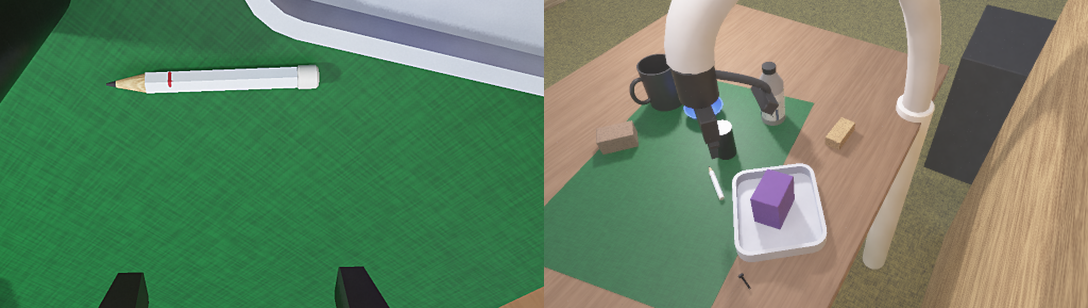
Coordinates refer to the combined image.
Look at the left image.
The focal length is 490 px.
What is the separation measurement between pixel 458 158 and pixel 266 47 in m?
0.115

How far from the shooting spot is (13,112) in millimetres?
222

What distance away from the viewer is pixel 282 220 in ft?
0.899

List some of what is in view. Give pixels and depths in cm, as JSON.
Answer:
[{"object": "pencil", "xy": [222, 80], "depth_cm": 20.6}]

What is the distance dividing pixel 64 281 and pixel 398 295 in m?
0.216

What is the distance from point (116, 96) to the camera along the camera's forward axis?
8.65 inches

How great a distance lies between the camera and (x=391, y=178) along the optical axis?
257mm

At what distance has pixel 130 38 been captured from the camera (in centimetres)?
20.3

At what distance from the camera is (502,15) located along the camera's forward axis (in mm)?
200

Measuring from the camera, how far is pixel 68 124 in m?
0.228

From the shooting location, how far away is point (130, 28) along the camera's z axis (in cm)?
20.0

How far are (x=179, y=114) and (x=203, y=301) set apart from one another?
0.489 ft

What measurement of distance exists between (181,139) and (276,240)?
0.088m

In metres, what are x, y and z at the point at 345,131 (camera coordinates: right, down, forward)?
(0.035, -0.011, 0.237)

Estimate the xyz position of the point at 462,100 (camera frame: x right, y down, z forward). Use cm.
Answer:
(8.7, -2.5, 22.8)
